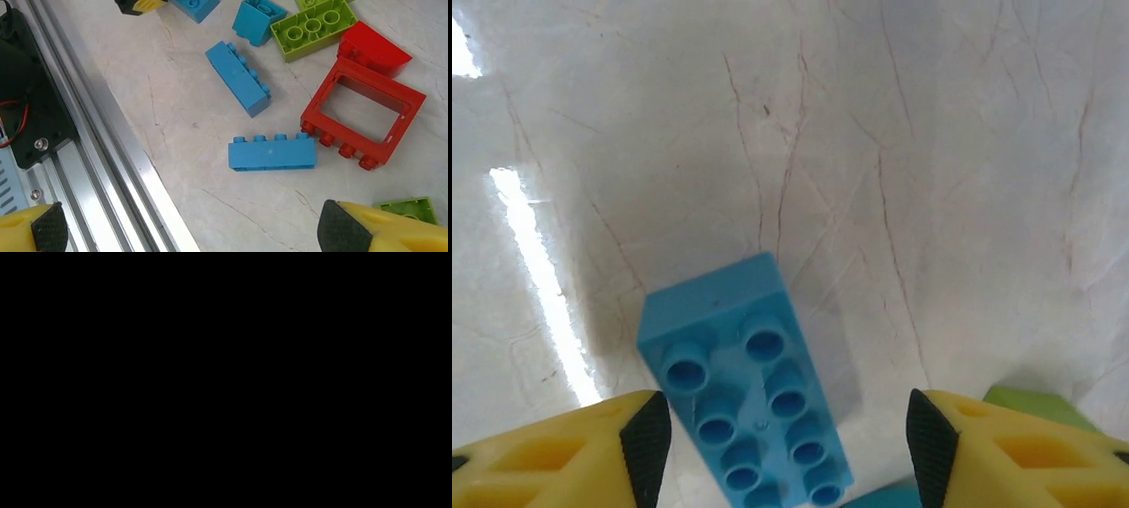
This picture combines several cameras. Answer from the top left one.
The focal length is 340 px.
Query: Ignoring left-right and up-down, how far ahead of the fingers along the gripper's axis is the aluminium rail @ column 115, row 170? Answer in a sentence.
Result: I'd say 18.7 cm.
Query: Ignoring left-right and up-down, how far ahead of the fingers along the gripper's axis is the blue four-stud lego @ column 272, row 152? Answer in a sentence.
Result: I'd say 13.6 cm.
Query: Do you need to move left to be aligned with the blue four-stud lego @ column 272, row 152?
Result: no
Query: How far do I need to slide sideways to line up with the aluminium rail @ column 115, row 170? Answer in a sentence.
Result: It comes to 7.1 cm to the left.
